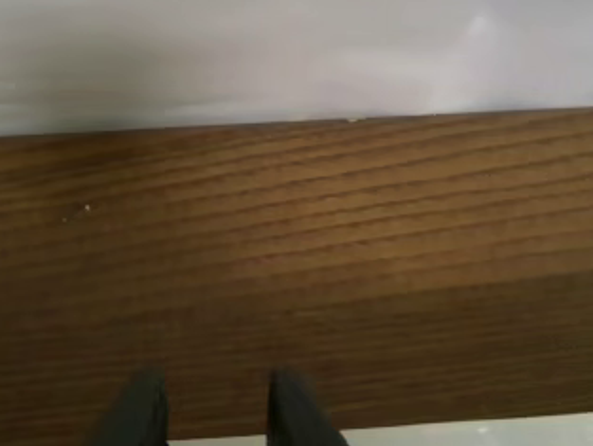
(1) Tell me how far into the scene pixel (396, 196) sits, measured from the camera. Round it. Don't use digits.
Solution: Ten inches.
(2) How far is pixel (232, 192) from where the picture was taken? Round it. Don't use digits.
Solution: Ten inches.
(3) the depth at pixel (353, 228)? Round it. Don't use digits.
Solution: Ten inches.
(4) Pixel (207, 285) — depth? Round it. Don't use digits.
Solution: Nine inches.
